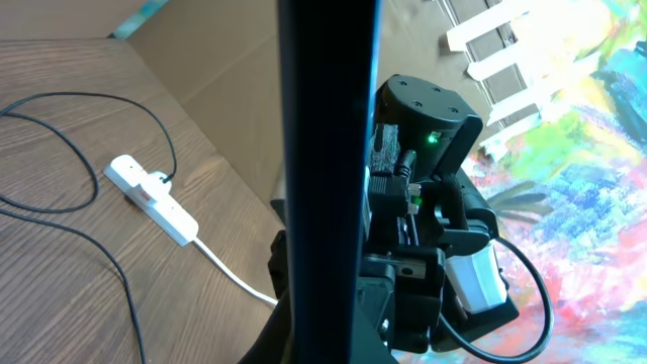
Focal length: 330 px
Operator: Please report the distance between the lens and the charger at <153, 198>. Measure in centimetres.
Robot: Approx. 59.1 cm
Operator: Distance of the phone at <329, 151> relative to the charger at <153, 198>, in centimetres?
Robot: Approx. 62.8 cm
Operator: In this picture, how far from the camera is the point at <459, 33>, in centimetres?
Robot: Approx. 86.5 cm
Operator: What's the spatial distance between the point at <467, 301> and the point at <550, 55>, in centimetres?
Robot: Approx. 83.4 cm
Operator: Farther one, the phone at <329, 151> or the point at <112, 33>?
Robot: The point at <112, 33>
